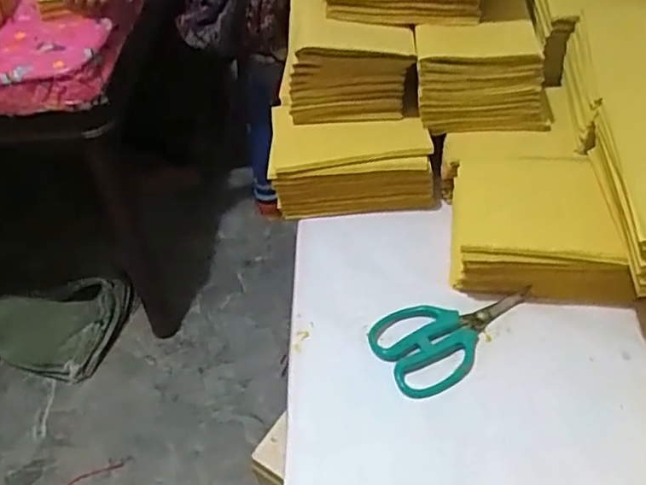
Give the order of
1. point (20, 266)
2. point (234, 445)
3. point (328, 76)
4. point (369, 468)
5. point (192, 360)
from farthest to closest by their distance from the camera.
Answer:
point (20, 266)
point (192, 360)
point (234, 445)
point (328, 76)
point (369, 468)

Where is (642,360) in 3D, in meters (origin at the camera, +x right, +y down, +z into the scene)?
(0.265, 0.098, 0.526)

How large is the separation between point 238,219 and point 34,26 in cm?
89.9

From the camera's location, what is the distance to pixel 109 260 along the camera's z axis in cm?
192.0

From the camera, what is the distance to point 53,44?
1.207m

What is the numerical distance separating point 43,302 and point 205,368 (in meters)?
0.530

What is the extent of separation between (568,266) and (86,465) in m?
1.295

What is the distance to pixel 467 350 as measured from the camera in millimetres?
543

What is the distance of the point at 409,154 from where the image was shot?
0.633m

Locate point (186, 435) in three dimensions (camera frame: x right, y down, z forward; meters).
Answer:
(-0.324, 0.457, 1.502)

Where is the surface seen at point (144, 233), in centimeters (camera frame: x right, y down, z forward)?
(-55.3, -2.8, 196.3)

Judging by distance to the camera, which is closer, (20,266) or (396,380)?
(396,380)

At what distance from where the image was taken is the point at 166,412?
1.548 metres

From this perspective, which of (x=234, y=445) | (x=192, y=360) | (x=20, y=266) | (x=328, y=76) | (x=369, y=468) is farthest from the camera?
(x=20, y=266)

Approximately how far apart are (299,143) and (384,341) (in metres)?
0.256

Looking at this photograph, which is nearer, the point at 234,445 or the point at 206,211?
the point at 234,445

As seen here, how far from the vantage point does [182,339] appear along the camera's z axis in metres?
1.710

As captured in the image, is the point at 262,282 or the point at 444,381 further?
the point at 262,282

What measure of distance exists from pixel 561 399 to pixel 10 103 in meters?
1.083

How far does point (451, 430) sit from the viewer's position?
0.502 metres

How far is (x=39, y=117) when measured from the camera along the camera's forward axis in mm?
1187

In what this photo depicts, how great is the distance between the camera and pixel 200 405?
5.156 ft

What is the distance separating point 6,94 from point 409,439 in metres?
1.008
